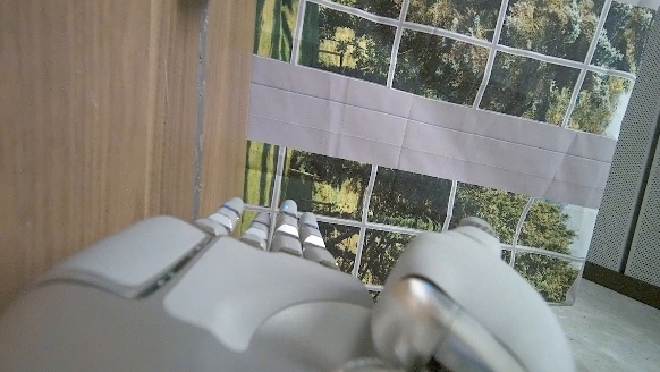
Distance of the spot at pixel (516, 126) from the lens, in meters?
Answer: 0.562
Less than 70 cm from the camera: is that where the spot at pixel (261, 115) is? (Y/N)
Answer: Y
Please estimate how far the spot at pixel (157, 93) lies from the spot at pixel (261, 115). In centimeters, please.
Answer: 34.0
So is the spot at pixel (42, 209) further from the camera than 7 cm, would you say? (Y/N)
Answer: Y
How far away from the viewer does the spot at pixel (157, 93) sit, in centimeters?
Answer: 17.4
